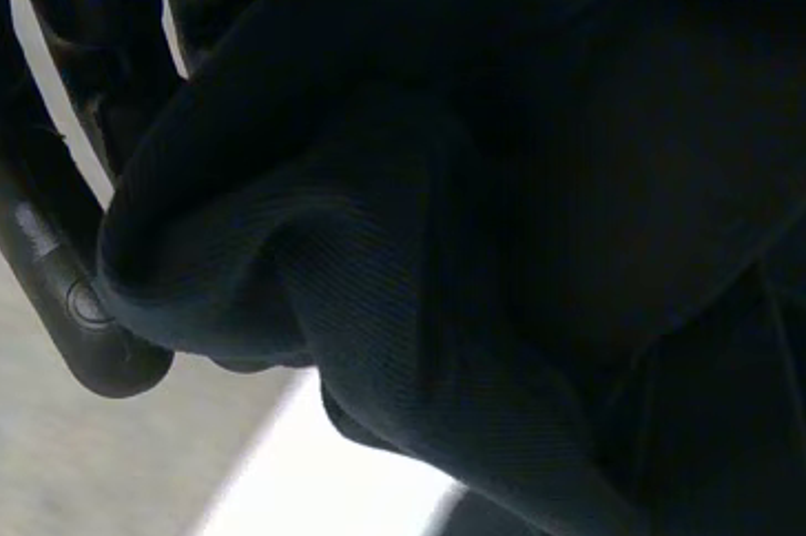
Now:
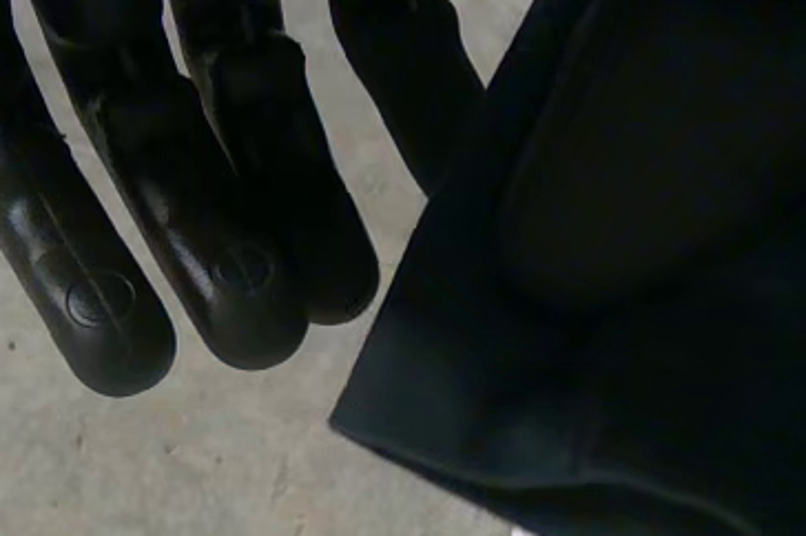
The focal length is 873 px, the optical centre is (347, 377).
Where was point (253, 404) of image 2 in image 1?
[39, 341]
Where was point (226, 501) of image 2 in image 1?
out of view
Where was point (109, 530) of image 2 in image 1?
out of view
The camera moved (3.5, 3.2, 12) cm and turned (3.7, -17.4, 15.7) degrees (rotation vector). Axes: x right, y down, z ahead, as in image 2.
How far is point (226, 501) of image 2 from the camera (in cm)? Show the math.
Match in image 1: out of view, so can't triangulate
Depth ~ 50.9 cm
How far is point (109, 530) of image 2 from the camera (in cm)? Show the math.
Match in image 1: out of view, so can't triangulate
Depth ~ 50.0 cm
